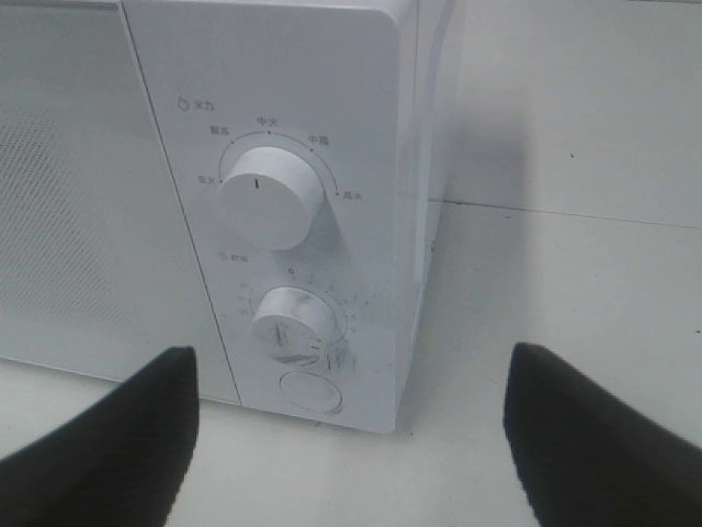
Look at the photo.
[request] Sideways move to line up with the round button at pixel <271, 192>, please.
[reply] Left: 2.7 cm.
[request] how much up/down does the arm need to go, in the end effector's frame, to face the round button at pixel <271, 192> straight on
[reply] Up: 1.9 cm.
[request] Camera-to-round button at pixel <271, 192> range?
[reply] About 19.4 cm.
